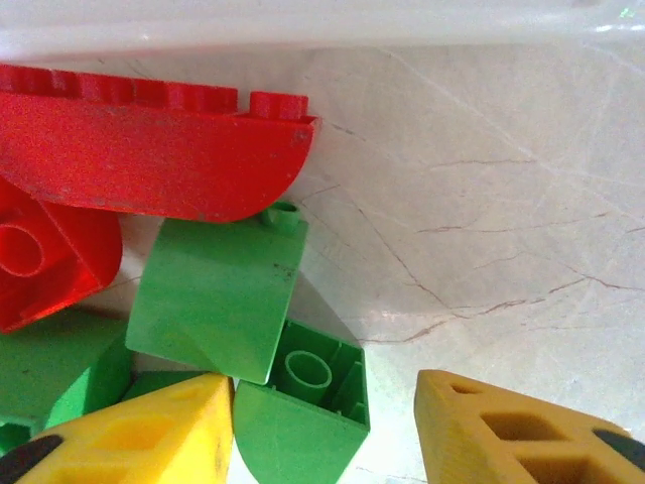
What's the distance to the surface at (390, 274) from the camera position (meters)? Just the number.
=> 0.109
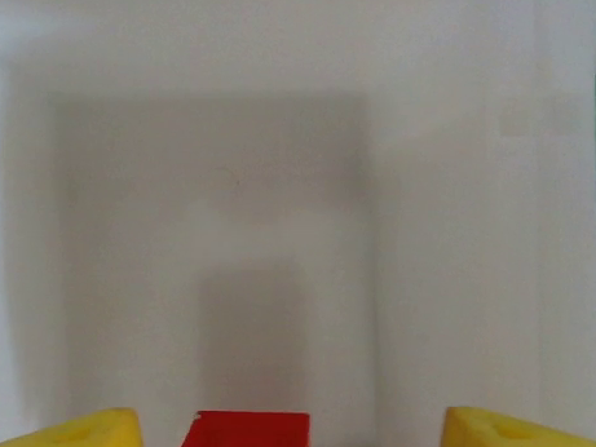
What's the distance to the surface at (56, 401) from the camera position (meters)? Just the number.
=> 0.145
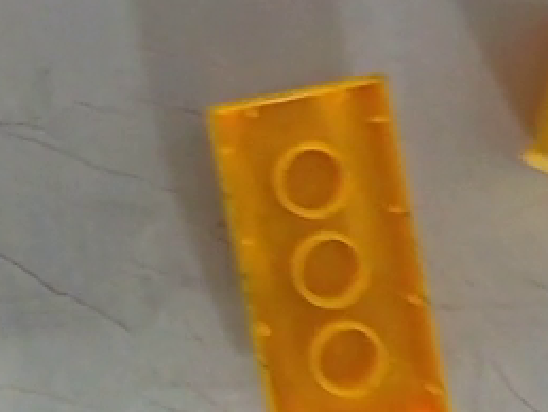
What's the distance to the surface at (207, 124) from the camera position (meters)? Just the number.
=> 0.155
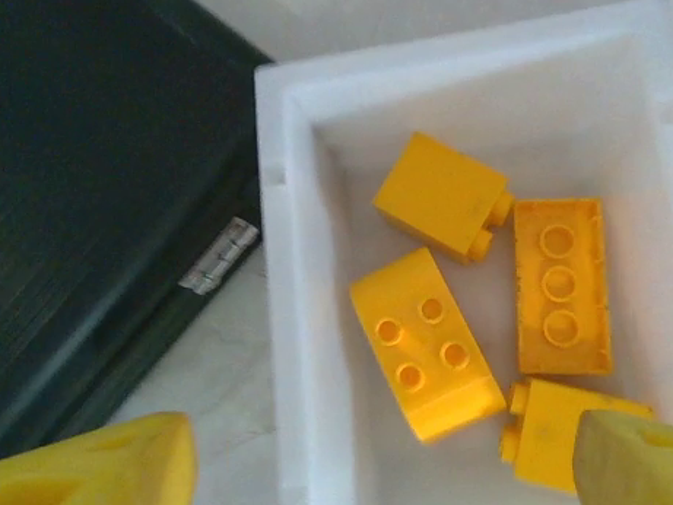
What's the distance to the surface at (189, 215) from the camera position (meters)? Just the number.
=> 0.188
